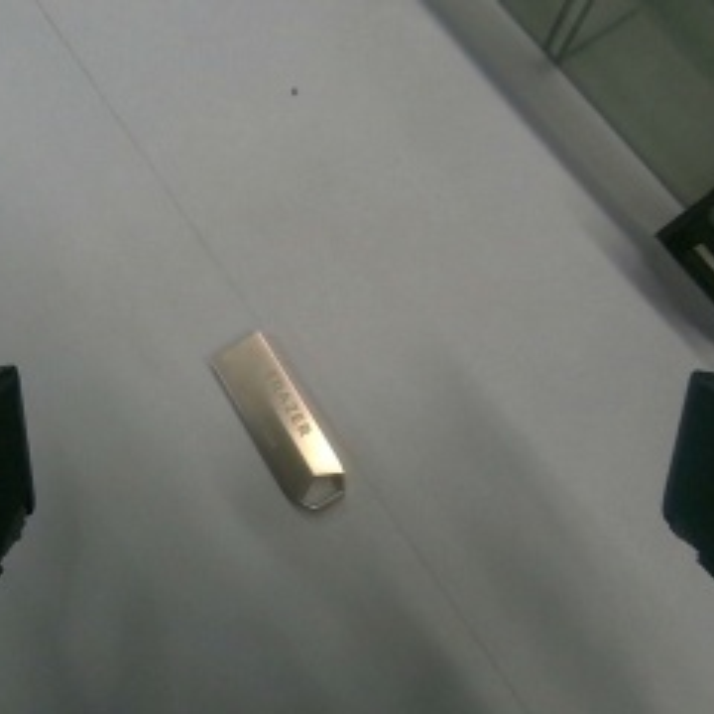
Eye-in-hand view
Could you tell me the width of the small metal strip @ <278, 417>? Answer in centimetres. About 1.4 centimetres, judging by the image.
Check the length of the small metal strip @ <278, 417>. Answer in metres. Approximately 0.038 metres.
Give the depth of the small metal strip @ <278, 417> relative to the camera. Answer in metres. Somewhere near 0.135 metres.
